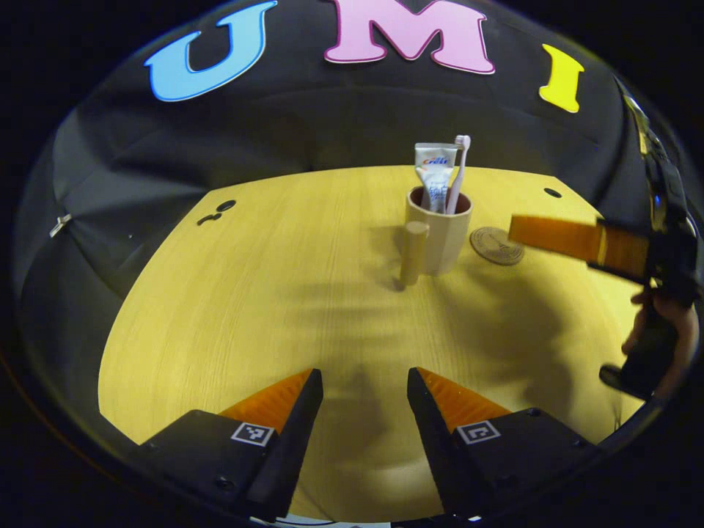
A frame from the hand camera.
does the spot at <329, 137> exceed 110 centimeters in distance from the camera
No.
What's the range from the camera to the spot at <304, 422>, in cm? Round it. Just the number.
9
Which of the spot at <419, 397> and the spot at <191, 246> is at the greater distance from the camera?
spot at <191, 246>
